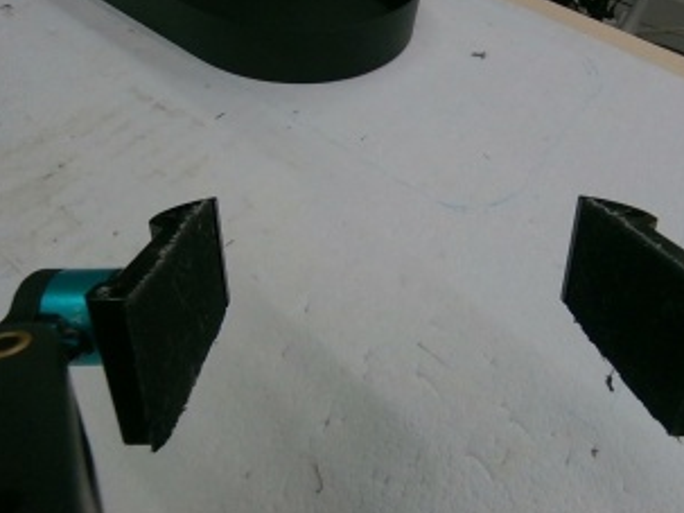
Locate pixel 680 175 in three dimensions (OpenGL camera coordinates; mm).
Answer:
(171, 41, -241)

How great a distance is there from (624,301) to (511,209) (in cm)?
13.2

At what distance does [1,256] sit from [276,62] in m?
0.152

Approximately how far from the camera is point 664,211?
0.224m

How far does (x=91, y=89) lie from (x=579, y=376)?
0.835 feet

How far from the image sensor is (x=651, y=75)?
29.4 centimetres

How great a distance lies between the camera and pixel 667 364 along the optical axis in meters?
0.079

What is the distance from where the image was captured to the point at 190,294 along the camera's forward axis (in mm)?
92

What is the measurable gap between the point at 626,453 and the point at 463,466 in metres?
0.055

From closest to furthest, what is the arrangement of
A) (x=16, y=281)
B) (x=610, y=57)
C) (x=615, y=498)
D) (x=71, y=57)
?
(x=615, y=498), (x=16, y=281), (x=71, y=57), (x=610, y=57)

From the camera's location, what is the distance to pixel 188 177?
0.214 metres

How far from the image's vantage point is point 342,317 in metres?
0.178

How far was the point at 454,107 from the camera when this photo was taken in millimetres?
260

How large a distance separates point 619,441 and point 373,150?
0.509 feet

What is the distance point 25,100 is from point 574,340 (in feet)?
0.875

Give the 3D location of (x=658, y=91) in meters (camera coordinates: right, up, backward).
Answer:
(0.189, 0.098, -0.285)

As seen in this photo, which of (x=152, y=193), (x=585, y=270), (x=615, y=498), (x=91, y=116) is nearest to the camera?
(x=585, y=270)

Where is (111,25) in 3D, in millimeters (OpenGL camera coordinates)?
(-132, 132, -283)

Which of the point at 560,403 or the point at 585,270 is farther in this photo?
the point at 560,403

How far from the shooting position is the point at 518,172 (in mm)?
232

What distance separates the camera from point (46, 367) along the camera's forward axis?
0.206 ft

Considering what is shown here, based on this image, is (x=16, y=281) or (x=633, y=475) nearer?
(x=633, y=475)
